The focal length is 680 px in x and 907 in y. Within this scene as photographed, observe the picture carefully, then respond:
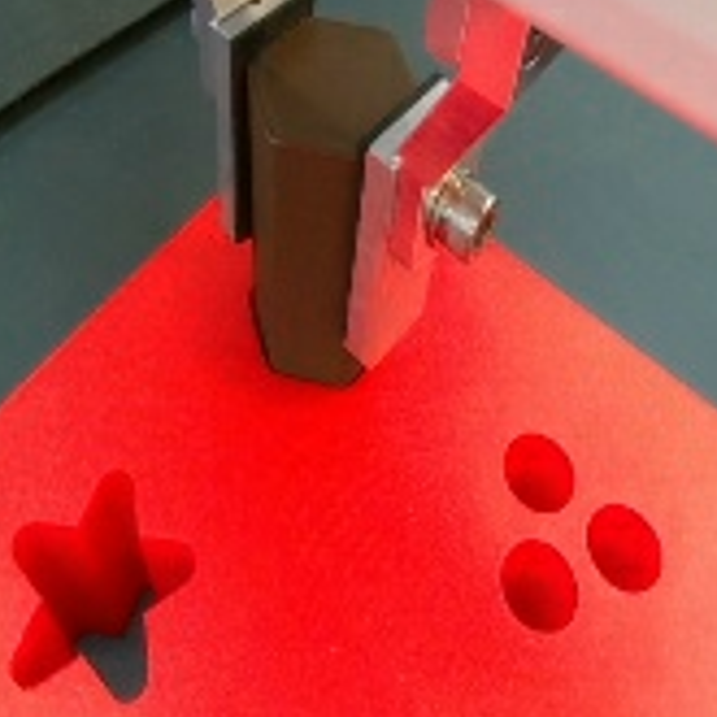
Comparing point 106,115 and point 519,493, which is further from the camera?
point 106,115

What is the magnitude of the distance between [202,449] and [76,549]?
30 millimetres

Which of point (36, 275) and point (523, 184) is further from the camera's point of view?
point (523, 184)

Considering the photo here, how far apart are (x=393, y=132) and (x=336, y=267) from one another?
23mm

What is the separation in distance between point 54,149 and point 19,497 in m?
0.159

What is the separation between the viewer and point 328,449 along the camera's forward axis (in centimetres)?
14.5

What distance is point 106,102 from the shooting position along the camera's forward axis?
27.2 cm

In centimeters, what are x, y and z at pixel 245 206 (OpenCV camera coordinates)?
(-2.4, -2.4, 14.2)

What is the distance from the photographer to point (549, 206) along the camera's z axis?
26.4cm

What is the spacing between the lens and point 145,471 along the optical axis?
13.7 centimetres

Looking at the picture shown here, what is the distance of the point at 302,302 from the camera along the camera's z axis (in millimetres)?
138

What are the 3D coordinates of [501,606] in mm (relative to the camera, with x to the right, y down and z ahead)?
(27, 36, 135)

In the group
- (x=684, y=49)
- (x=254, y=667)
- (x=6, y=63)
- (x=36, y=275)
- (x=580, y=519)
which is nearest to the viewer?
(x=684, y=49)

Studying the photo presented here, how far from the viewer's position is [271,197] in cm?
12.6

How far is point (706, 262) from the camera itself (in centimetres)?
25.8

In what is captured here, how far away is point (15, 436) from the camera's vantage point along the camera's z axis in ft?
0.448

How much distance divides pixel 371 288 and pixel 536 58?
40mm

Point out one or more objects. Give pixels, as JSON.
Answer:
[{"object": "star", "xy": [102, 575]}]
